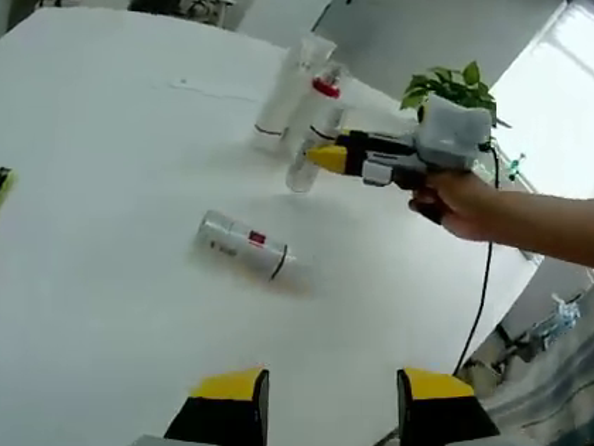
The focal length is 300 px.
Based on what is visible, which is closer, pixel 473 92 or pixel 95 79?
pixel 95 79

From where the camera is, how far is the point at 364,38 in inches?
107.51

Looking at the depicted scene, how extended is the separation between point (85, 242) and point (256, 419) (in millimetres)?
221

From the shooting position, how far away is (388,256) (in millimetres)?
406

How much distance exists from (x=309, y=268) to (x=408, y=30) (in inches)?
119.46

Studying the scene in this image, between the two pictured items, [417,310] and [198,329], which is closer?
[198,329]

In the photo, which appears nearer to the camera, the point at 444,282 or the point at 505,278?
the point at 444,282

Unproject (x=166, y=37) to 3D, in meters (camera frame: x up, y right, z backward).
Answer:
(0.475, -0.350, -0.610)

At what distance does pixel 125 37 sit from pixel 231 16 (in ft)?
7.798

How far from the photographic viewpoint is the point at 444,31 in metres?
2.094

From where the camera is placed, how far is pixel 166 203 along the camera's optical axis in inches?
11.17

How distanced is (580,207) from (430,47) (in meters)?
2.728

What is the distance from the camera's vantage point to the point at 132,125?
33.6cm

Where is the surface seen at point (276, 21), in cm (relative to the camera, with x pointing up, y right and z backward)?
(187.6, -24.2, -234.3)

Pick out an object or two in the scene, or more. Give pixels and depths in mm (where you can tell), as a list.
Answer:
- red-collared bottle (325, 115): 315 mm
- table (75, 300): 175 mm
- potted plant (449, 95)
- tube (287, 95): 375 mm

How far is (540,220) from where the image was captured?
0.246 metres

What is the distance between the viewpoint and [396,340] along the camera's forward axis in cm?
30.3

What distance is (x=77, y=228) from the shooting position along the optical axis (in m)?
0.213
